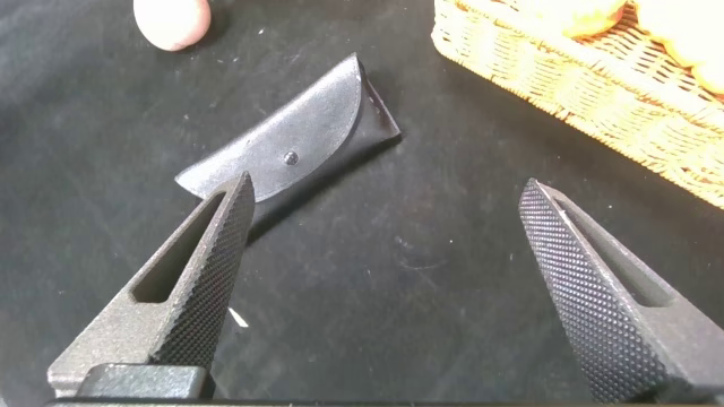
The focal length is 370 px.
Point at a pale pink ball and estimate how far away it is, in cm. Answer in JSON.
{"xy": [172, 20], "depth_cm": 33.7}
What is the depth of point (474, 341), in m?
0.238
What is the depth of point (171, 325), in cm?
7.7
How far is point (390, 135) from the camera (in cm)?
29.1
